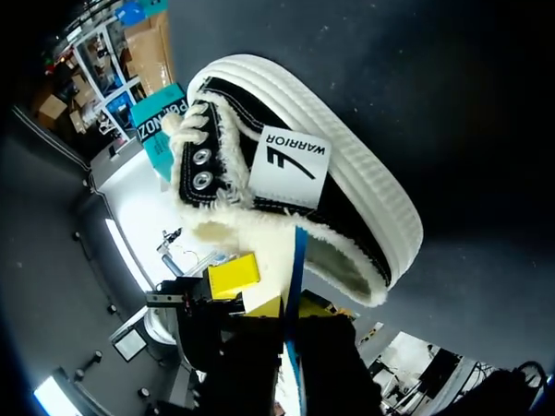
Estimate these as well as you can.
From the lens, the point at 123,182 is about 8.6 ft away.
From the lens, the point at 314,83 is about 0.3 ft away.
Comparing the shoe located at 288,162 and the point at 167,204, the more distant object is the point at 167,204.
